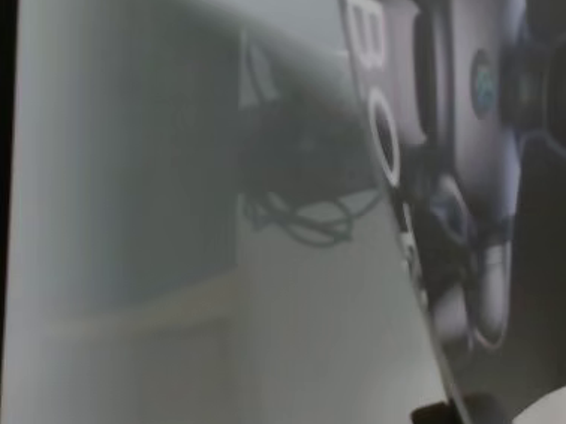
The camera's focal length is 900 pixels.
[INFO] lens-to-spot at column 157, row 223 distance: 24 cm
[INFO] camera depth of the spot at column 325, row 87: 30 cm
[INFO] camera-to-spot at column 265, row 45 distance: 27 cm
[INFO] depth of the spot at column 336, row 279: 31 cm
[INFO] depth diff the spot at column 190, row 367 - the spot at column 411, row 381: -11 cm
